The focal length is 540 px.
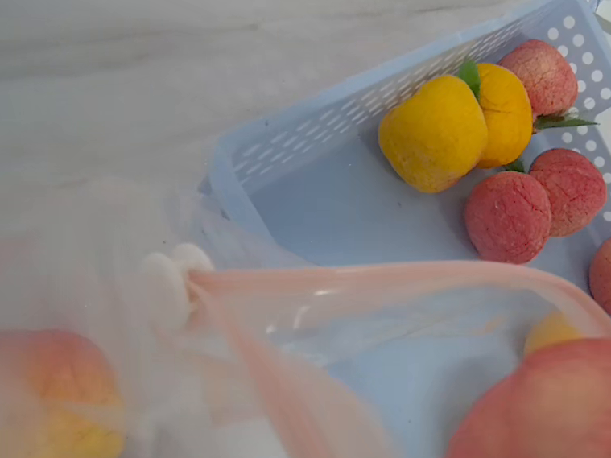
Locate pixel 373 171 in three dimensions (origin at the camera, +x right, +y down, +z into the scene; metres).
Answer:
(0.045, -0.034, 0.339)

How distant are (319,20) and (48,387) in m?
0.253

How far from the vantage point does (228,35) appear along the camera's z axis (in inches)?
12.91

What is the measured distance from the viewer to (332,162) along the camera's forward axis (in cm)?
32.6

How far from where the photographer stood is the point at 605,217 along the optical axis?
1.361 feet

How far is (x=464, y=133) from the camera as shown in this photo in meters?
0.300

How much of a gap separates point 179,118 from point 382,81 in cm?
10.7

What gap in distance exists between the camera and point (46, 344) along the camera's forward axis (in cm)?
22.2

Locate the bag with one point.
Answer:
(354, 279)

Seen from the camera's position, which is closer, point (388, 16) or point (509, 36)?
point (509, 36)

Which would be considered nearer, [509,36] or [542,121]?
[509,36]

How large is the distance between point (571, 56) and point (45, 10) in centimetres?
33.3

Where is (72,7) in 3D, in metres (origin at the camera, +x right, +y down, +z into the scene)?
(-0.105, -0.097, 0.293)

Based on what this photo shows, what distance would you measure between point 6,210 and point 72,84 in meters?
0.063

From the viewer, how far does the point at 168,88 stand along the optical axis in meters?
0.303

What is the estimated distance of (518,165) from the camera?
375mm

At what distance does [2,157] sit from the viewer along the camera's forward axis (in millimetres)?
261
